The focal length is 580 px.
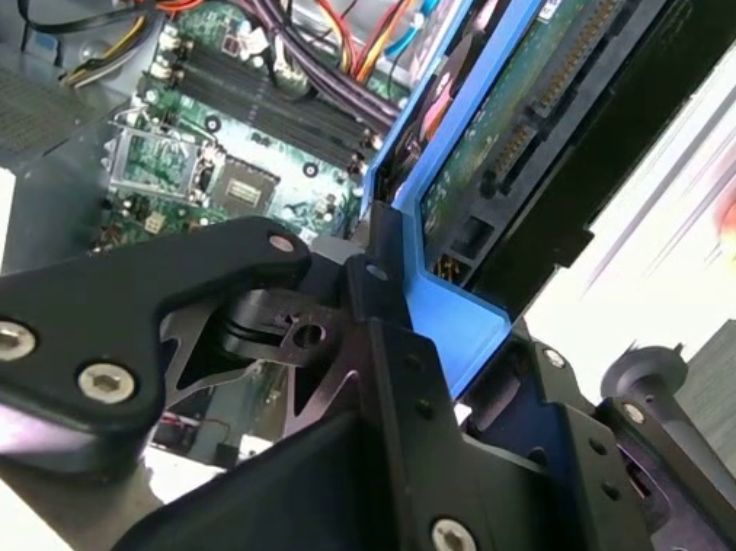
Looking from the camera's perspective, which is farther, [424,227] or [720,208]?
[720,208]

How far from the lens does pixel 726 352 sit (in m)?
1.52

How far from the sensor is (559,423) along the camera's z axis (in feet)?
0.32

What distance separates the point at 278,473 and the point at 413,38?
12.20 inches

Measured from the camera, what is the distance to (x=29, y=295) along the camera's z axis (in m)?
0.07

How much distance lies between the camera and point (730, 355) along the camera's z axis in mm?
1530

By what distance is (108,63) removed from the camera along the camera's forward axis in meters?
0.38

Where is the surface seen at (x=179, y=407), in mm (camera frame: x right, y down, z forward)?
(-120, 84, 366)

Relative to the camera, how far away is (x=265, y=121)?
40.5cm

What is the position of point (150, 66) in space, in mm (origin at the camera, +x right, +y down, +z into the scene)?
(-148, -142, 401)

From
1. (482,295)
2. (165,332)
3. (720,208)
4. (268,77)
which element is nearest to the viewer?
(165,332)

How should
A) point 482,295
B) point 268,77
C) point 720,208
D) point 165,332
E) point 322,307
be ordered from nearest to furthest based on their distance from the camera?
point 165,332, point 322,307, point 482,295, point 268,77, point 720,208

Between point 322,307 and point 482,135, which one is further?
point 482,135

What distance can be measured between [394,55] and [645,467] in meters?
0.29

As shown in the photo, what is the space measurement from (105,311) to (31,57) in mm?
404

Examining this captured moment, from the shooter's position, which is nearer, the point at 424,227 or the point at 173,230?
the point at 424,227

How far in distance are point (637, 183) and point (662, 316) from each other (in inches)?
5.27

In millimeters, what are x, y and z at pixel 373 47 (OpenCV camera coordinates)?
(3, -129, 329)

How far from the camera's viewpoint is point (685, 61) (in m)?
0.10

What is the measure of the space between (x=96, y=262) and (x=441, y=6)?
271mm

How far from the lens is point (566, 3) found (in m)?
0.12

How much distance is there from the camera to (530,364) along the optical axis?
0.12 metres

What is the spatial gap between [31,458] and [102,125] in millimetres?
361
